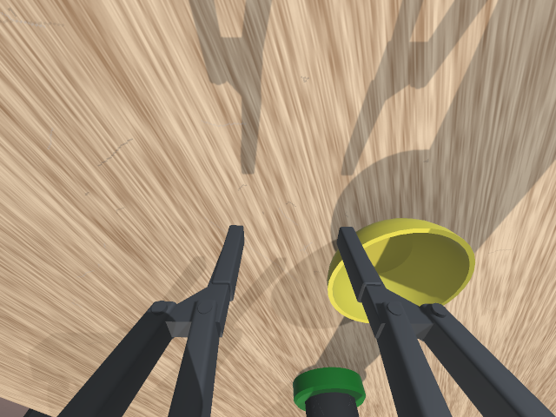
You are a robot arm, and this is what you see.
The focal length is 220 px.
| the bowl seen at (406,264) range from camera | 16.6 centimetres |
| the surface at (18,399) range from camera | 30.9 centimetres |
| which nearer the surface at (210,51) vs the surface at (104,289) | the surface at (210,51) |
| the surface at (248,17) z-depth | 9.3 centimetres |
